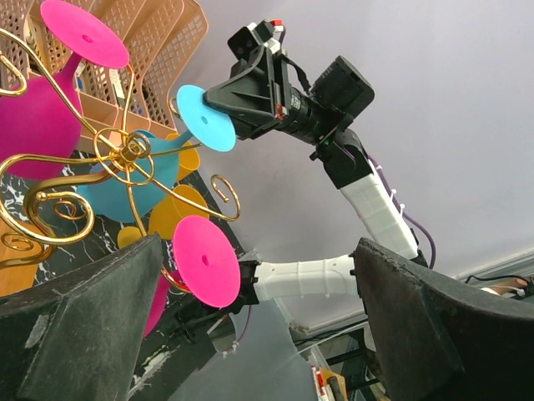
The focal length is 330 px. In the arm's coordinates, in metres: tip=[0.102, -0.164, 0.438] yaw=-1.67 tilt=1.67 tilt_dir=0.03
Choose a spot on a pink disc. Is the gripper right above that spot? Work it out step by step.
Pink disc: at (204, 255)
Going straight down, the gripper lands: left of the image
Gap right in the image ≈ 0.042 m
Gap up in the image ≈ 0.067 m
Image right, in the arm's axes = (cos(yaw), sin(yaw)) = (cos(-1.67), sin(-1.67)) = (-0.099, -0.995)
Image up, in the arm's axes = (-sin(yaw), cos(yaw)) = (0.995, -0.099)
Move = gap right * image right + gap up * image up = 0.042 * (-0.099, -0.995) + 0.067 * (0.995, -0.099) = (0.063, -0.048) m
Target = tip + move = (0.102, -0.164) + (0.063, -0.048) = (0.165, -0.212) m
Distance to move = sqrt(0.063^2 + (-0.048)^2) = 0.079 m
Lined up (within 0.02 m)? 0.079 >= 0.02, so no
